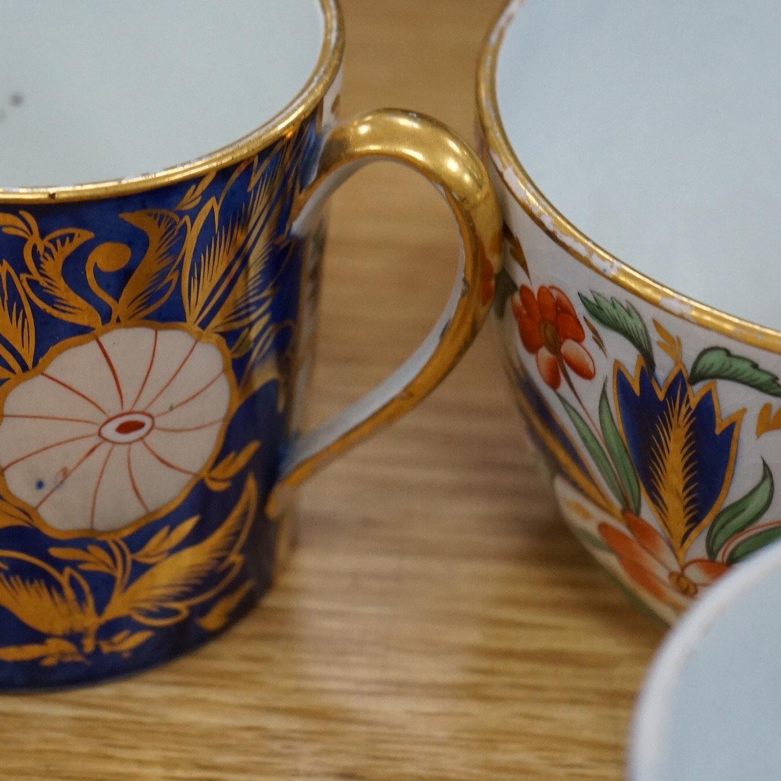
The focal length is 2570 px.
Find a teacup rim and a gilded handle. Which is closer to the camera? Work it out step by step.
Teacup rim: at (24, 195), depth ≈ 23.3 cm
Gilded handle: at (463, 299), depth ≈ 26.0 cm
Compare the depths: 23.3 < 26.0
Closer to the camera: teacup rim
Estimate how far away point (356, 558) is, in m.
0.285
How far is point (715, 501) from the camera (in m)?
0.250
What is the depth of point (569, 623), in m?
0.279
